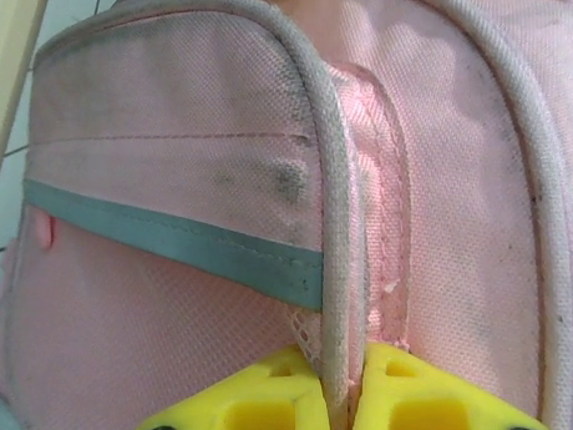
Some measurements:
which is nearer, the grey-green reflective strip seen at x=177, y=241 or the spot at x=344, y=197 The spot at x=344, y=197.
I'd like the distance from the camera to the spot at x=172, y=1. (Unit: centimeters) 11.0cm.
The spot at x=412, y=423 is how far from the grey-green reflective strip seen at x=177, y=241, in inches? 2.4in.
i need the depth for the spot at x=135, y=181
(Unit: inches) 4.8in.
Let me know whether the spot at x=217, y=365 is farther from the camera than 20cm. No.
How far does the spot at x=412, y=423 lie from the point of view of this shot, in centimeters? 7.2cm.
